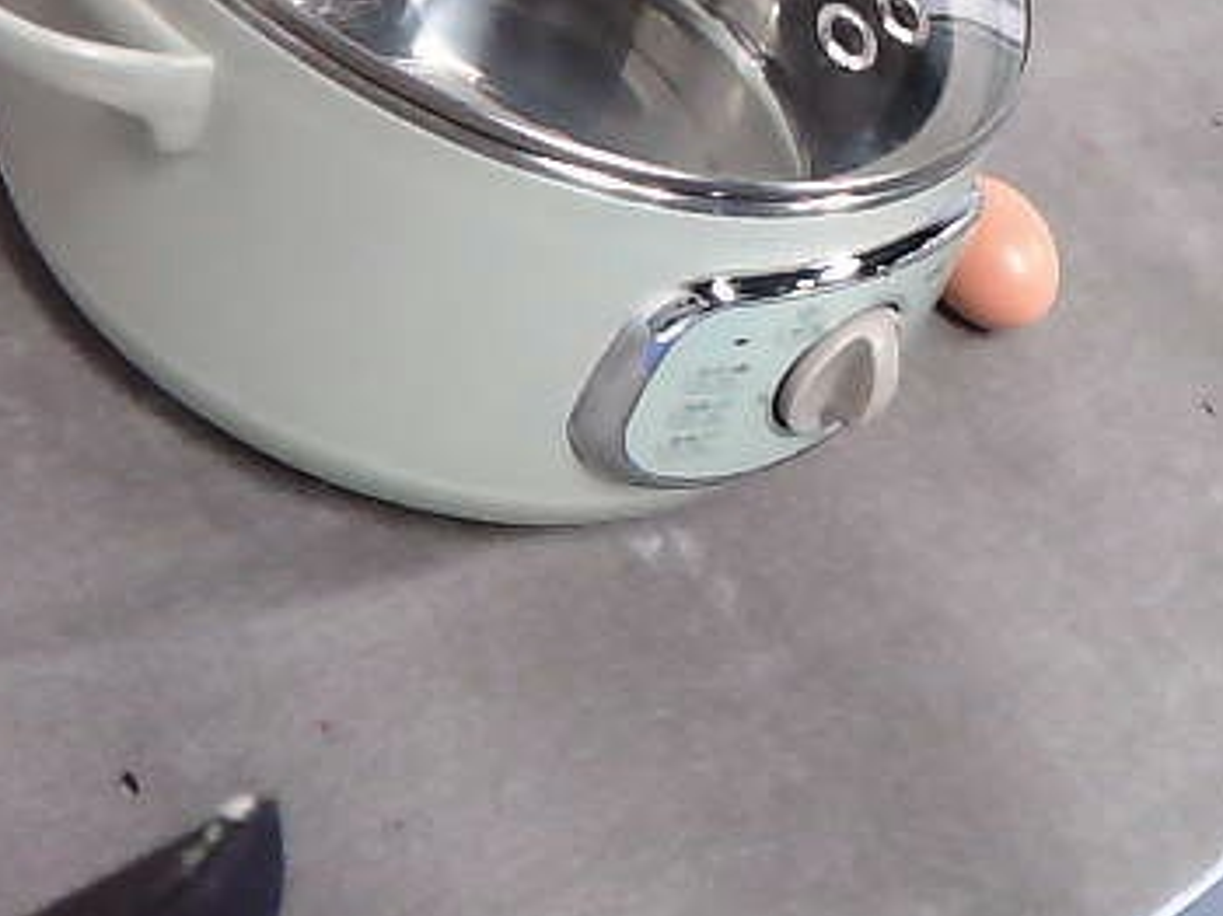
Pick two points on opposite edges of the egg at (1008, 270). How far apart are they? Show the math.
Actual span ~ 4.7 cm
Opposite edges: (989, 326), (1031, 204)
Span in the image = sqrt((1031 - 989)**2 + (326 - 204)**2) = 129 px
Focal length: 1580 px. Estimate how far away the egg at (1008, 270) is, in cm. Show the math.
Depth = focal length * actual span / span in the image = 1580 * 4.7 / 129 = 57.6 cm
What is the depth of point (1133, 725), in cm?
47.6
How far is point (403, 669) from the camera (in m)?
0.390
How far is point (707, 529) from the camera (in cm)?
45.4
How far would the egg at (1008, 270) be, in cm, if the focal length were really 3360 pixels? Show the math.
Depth = focal length * actual span / span in the image = 3360 * 4.7 / 129 = 122.4 cm
